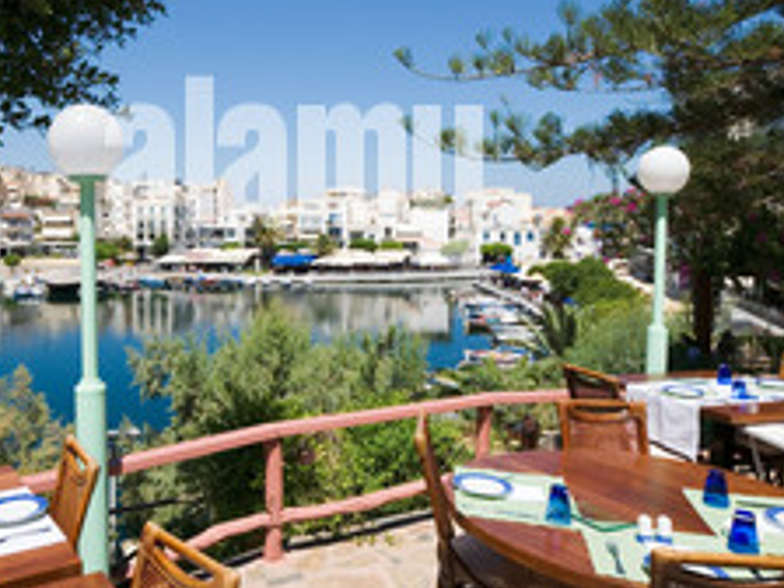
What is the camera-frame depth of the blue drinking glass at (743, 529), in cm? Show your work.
Edges: (742, 508), (742, 555)
Real span across the line of sight ≈ 14.7 cm
Span in pixels = 555 − 508 = 47 px
Focal length ≈ 700 px
Depth = focal length × real span / span in pixels = 700 × 14.7 / 47 = 218.9 cm
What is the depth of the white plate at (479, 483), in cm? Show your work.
Edges: (452, 480), (512, 488)
Real span across the line of sight ≈ 23.5 cm
Span in pixels = √((512 − 452)² + (488 − 480)²) = 61 px
Depth = focal length × real span / span in pixels = 700 × 23.5 / 61 = 269.7 cm
